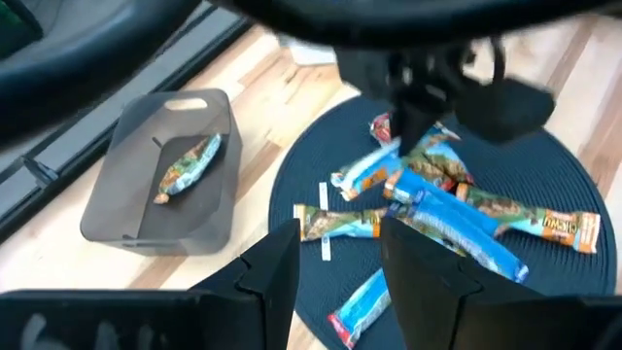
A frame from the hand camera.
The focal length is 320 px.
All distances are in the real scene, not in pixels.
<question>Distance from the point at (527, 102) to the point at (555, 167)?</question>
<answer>approx. 249 millimeters</answer>
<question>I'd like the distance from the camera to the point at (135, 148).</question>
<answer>approx. 413 millimeters</answer>
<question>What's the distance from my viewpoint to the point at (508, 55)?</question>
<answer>approx. 480 millimeters</answer>
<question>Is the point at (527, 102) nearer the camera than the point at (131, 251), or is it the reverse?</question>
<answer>the point at (527, 102)</answer>
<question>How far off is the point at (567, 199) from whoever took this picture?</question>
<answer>approx. 359 millimeters</answer>
